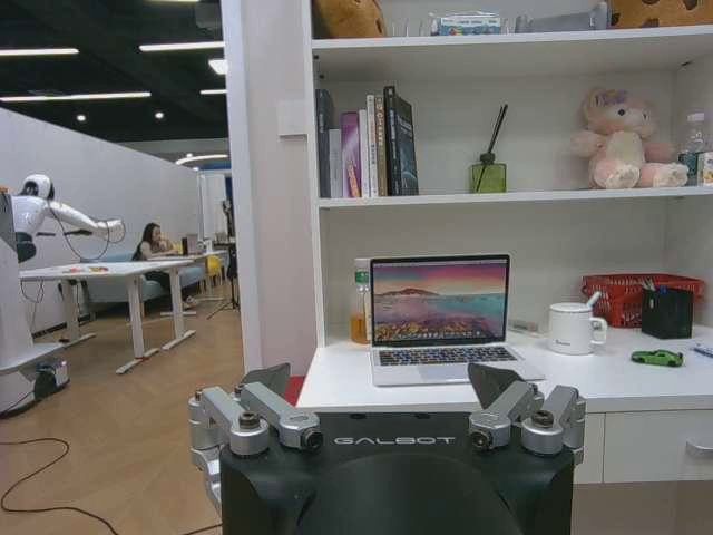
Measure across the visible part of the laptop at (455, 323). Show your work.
True span ≈ 23.5 cm
Edge pixels: (453, 257), (458, 383)
Apparent span = √((458 - 453)² + (383 - 257)²) = 126 px
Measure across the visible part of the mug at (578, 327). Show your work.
True span ≈ 10.6 cm
Edge pixels: (577, 355), (579, 303)
Apparent span = √((579 - 577)² + (355 - 303)²) = 52 px
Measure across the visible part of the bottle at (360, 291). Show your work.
True span ≈ 19.9 cm
Edge pixels: (360, 259), (360, 342)
Apparent span = 342 - 259 = 83 px
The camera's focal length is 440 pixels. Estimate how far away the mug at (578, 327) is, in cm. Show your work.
Depth = focal length · true span / apparent span = 440 · 10.6 / 52 = 89.7 cm
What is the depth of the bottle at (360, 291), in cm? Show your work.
Depth = focal length · true span / apparent span = 440 · 19.9 / 83 = 105.5 cm
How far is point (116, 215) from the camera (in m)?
5.387
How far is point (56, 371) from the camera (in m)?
2.830
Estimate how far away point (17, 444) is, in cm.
218.5
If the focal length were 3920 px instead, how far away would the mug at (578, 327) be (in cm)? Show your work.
Depth = focal length · true span / apparent span = 3920 · 10.6 / 52 = 799.1 cm
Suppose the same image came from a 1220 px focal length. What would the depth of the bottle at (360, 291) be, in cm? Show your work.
Depth = focal length · true span / apparent span = 1220 · 19.9 / 83 = 292.5 cm
